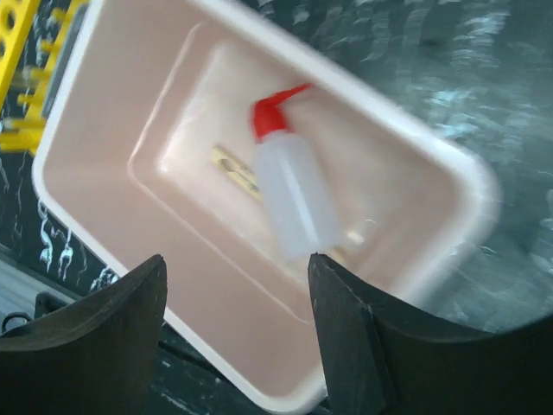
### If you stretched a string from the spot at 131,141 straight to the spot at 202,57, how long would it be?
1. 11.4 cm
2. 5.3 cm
1. 11.4 cm

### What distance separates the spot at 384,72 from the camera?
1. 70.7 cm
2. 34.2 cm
2. 34.2 cm

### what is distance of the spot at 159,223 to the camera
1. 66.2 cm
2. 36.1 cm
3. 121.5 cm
2. 36.1 cm

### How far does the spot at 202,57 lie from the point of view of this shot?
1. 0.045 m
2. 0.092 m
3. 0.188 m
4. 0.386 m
4. 0.386 m

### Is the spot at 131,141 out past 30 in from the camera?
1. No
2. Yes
1. No

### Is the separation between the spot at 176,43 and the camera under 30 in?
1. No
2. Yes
2. Yes

